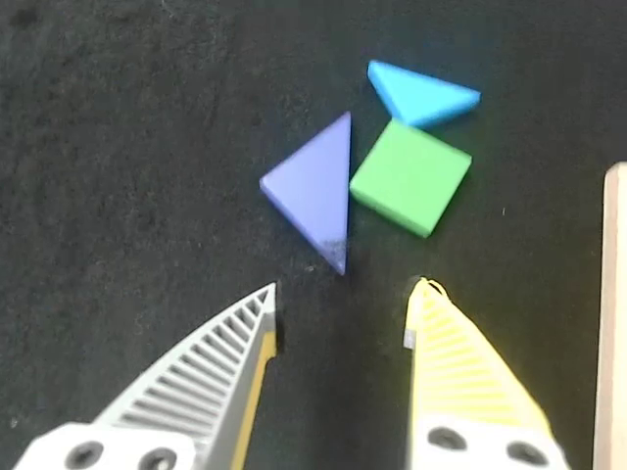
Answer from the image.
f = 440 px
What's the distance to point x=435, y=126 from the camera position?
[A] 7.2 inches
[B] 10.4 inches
A
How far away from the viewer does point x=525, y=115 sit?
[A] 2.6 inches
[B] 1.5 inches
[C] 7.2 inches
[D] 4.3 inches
C
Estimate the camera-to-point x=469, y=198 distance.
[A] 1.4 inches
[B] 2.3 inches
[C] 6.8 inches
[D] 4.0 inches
C
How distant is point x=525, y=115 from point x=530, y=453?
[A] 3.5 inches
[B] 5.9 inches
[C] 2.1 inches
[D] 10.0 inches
B
